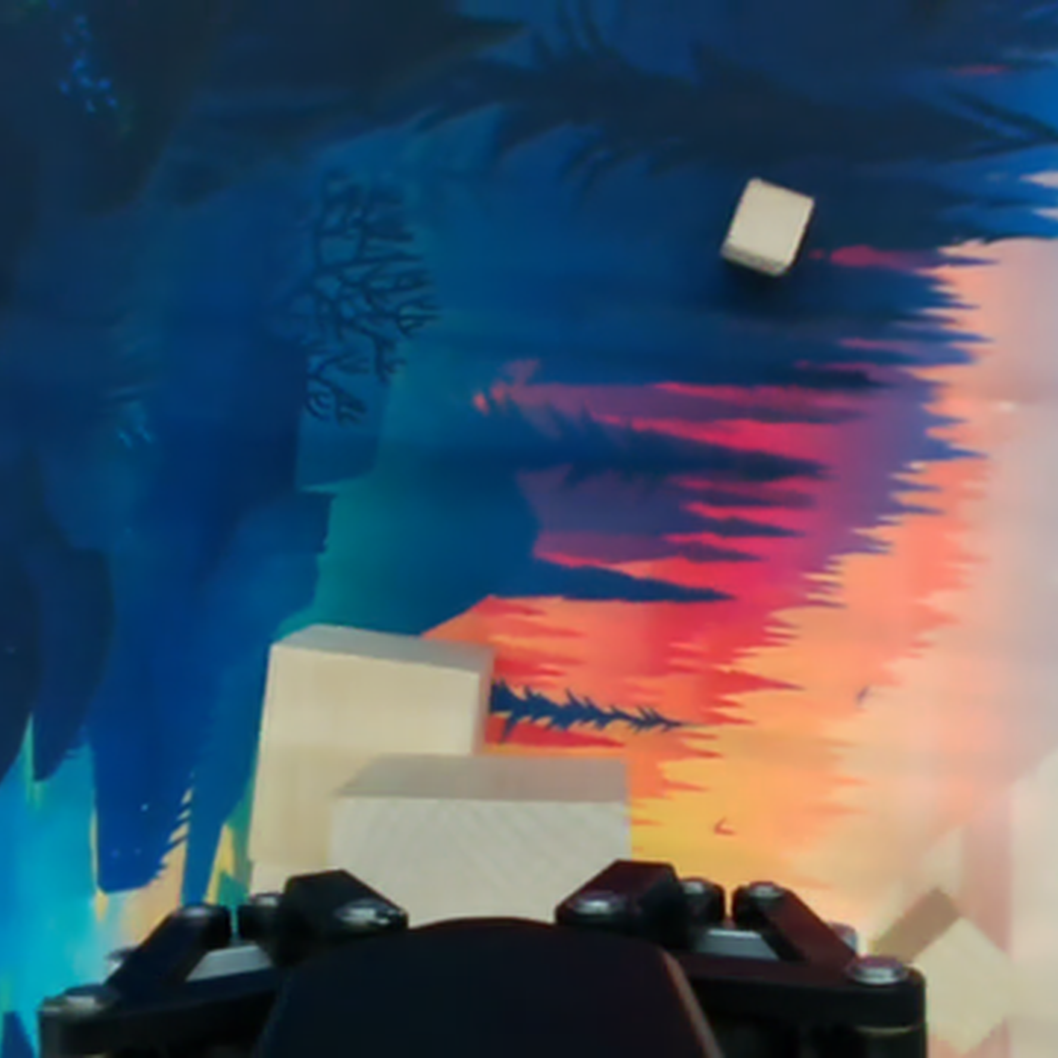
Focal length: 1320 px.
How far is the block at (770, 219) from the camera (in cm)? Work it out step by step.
Actual size ≈ 2.4 cm
Opposite edges: (752, 270), (782, 190)
Size in pixels = √((782 - 752)² + (270 - 190)²) = 85 px
Depth = focal length × actual size / size in pixels = 1320 × 2.4 / 85 = 37.3 cm
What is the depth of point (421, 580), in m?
0.426
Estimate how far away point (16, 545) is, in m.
0.434
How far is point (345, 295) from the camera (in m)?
0.423
